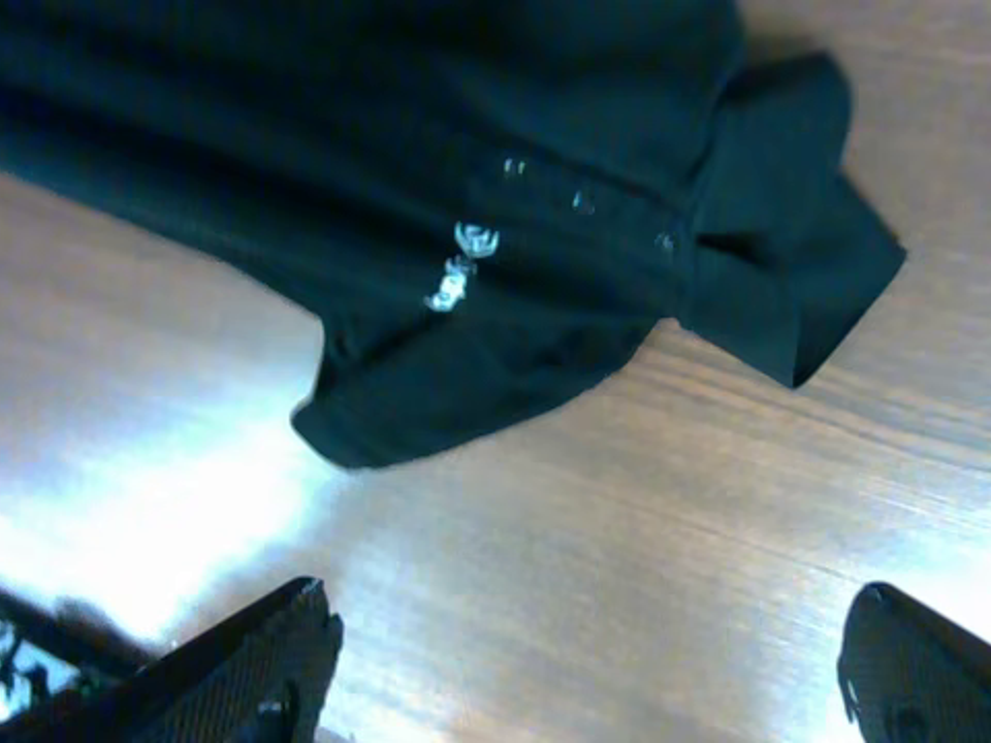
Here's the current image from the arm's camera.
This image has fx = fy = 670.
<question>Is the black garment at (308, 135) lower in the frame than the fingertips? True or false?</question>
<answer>false</answer>
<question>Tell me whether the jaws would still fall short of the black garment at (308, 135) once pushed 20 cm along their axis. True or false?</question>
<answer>true</answer>
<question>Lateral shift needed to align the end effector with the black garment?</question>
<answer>14.5 cm to the left</answer>
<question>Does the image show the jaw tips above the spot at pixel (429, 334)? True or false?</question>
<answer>false</answer>
